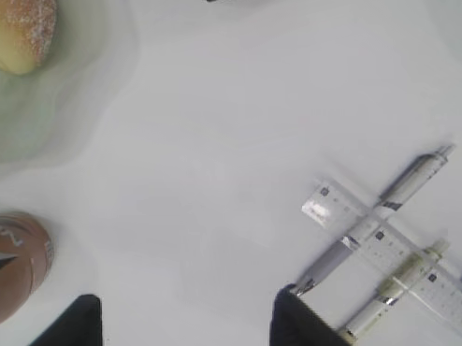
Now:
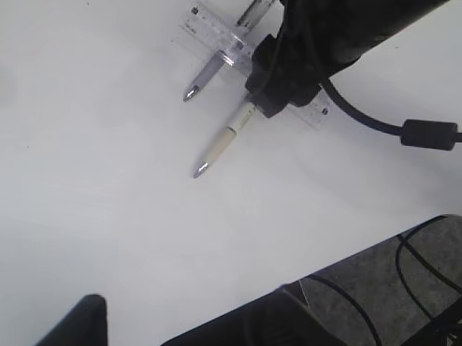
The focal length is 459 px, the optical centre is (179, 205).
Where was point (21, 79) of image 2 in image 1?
[105, 267]
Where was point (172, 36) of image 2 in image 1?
[291, 217]
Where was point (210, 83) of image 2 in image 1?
[332, 277]
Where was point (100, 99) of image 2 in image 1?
[193, 292]
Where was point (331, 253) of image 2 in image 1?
out of view
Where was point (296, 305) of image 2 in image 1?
on the gripper
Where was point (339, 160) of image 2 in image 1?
out of view
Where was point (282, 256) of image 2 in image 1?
out of view
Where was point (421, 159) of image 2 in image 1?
out of view
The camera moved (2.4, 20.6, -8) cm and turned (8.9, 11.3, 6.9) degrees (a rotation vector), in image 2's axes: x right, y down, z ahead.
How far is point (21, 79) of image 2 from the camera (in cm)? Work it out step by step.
Match in image 1: (105, 267)
Lens distortion: small
With the camera's turn undone = (105, 267) rotated by (-8.9, -11.3, -6.9) degrees = (17, 362)
Disparity in y = 362 - 79 = 283 px
Pixels from centre = 362 - 205 = 157 px
Depth = (focal length * move down - pixels from centre * move ahead) / disparity = (459 * 20.6 - 157 * (-8)) / 283 = (9455.4 - (-1256)) / 283 = 10711.4 / 283 = 37.8 cm
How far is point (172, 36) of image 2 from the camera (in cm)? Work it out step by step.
Match in image 1: (291, 217)
Lens distortion: small
With the camera's turn undone = (291, 217) rotated by (-8.9, -11.3, -6.9) degrees = (204, 280)
Disparity in y = 280 - 36 = 244 px
Pixels from centre = 280 - 205 = 75 px
Depth = (focal length * move down - pixels from centre * move ahead) / disparity = (459 * 20.6 - 75 * (-8)) / 244 = (9455.4 - (-600)) / 244 = 10055.4 / 244 = 41.2 cm
